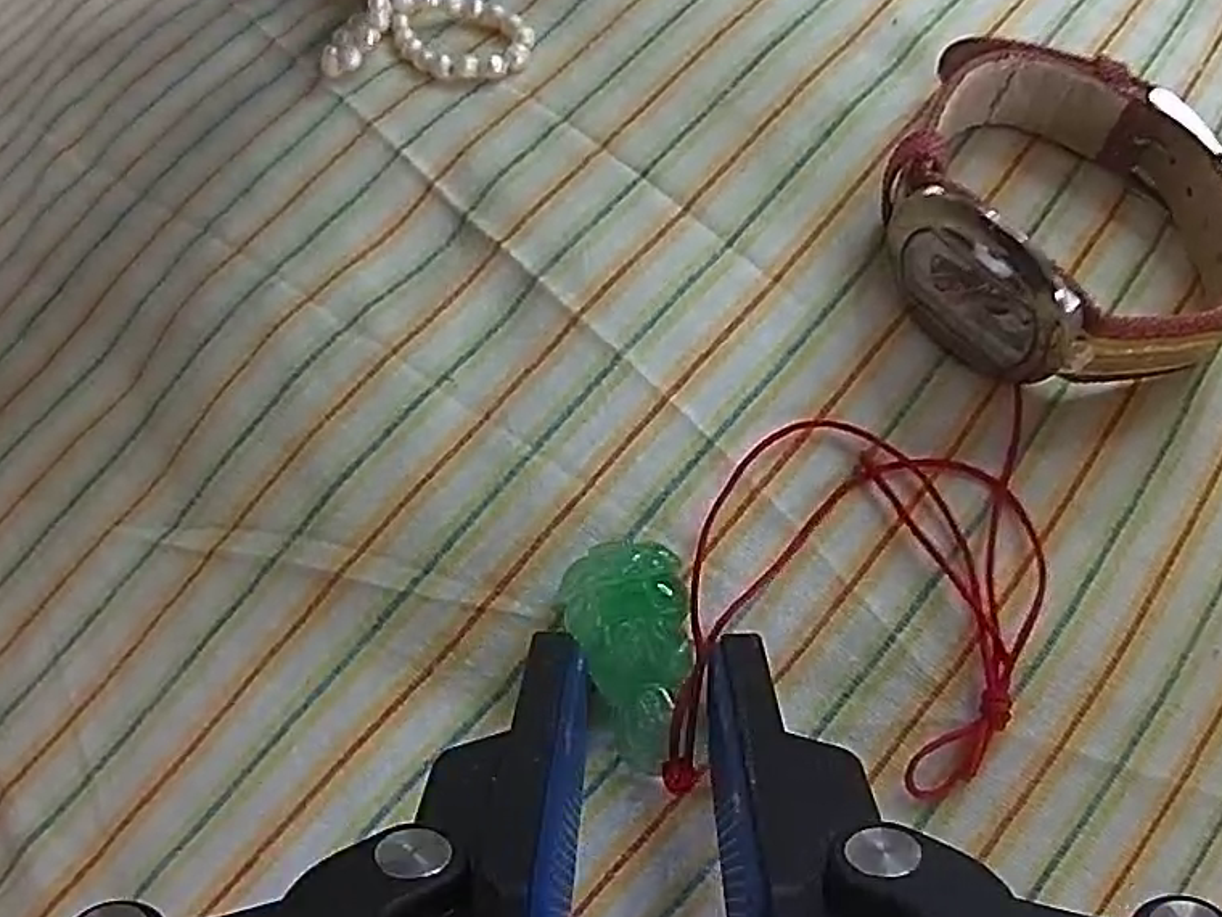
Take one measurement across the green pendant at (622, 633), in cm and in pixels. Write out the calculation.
True size ≈ 3.0 cm
Opposite edges: (617, 539), (631, 765)
Apparent size = √((631 − 617)² + (765 − 539)²) = 226 px
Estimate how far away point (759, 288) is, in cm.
14.9
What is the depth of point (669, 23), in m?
0.17
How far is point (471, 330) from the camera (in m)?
0.15
